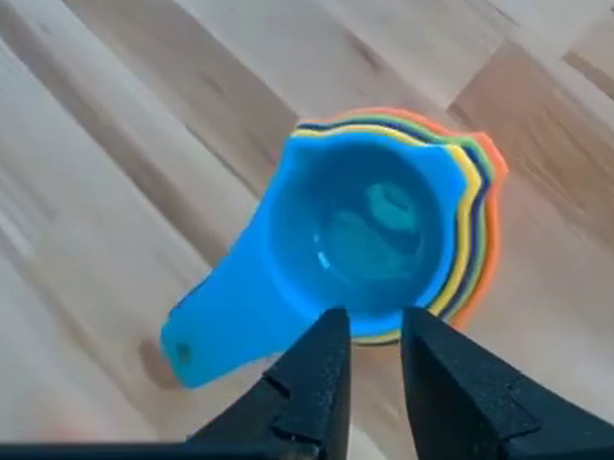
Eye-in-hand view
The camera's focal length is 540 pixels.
Laterally, the light blue cup at (345,241) lies away from the gripper tips by 0.4cm to the left.
